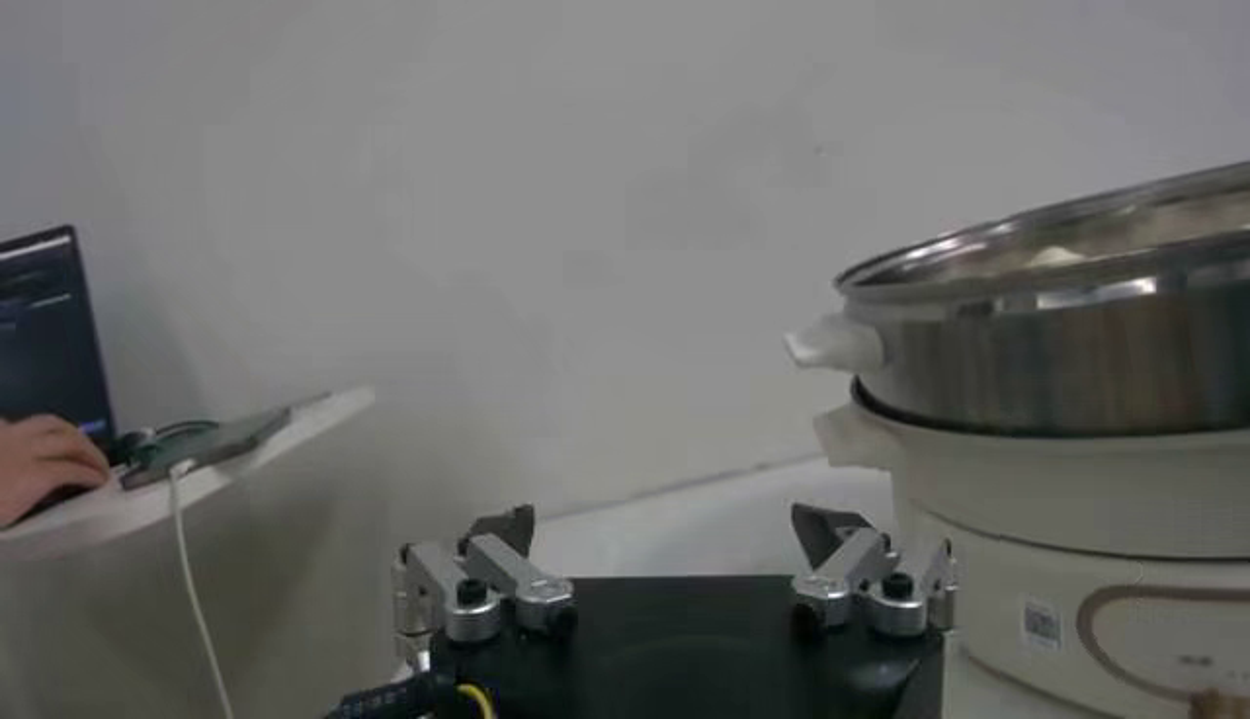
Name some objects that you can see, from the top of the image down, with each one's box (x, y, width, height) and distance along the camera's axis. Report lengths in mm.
black laptop: [0, 227, 117, 226]; 682 mm
dark smartphone: [119, 408, 172, 82]; 454 mm

